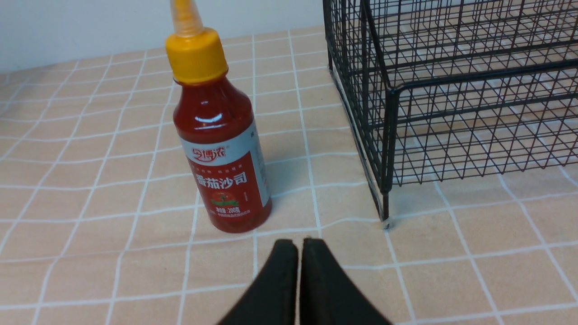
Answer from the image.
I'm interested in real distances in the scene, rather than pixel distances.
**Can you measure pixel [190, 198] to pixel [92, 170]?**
Straight line: 0.113 m.

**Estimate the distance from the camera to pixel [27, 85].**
The camera is 0.529 m from pixel [27, 85].

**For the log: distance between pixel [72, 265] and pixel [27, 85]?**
roughly 0.344 m

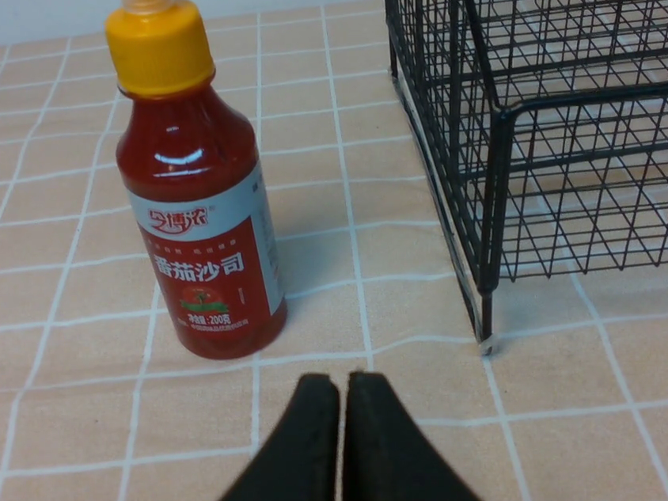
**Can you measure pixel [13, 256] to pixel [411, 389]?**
Straight line: 0.220 m.

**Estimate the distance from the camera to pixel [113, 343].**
The camera is 0.318 m from pixel [113, 343].

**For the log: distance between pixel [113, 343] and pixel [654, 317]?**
roughly 0.234 m

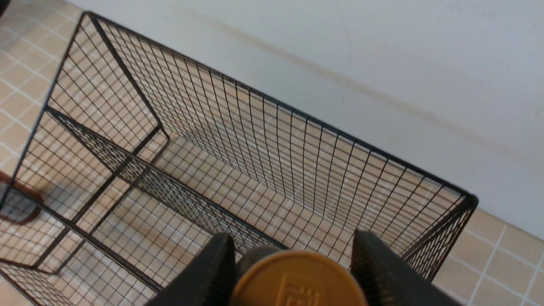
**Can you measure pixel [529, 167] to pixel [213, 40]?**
Straight line: 0.404 m.

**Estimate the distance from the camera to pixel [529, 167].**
The camera is 0.379 m from pixel [529, 167].

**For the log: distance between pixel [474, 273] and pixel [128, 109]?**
roughly 0.523 m

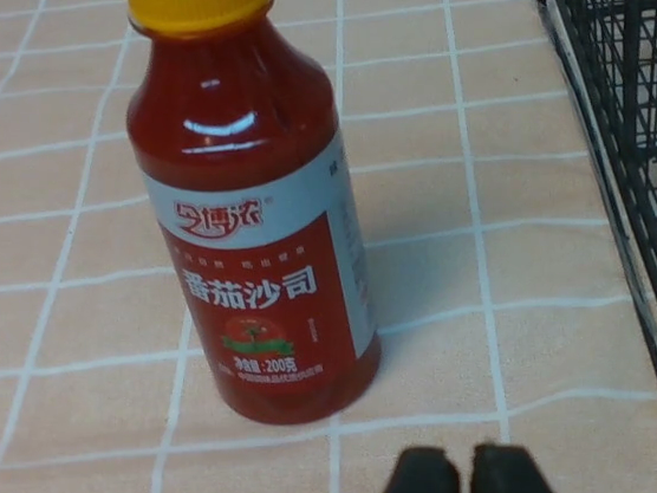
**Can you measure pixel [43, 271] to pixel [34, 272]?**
Straight line: 0.003 m.

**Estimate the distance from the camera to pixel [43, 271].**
The camera is 0.381 m from pixel [43, 271].

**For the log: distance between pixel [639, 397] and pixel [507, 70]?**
roughly 0.180 m

